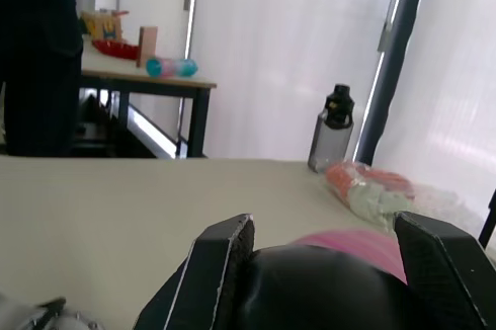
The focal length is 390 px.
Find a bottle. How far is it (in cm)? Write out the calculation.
Pixel: (333, 129)
Endpoints: (323, 171), (343, 85)
Size in the image = √((343 - 323)² + (171 - 85)²) = 88 px
Real size ≈ 20.8 cm
Distance from the camera = focal length · real size / size in the image = 390 · 20.8 / 88 = 92.2 cm
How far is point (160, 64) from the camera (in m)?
1.49
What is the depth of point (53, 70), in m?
0.92
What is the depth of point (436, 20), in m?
0.97
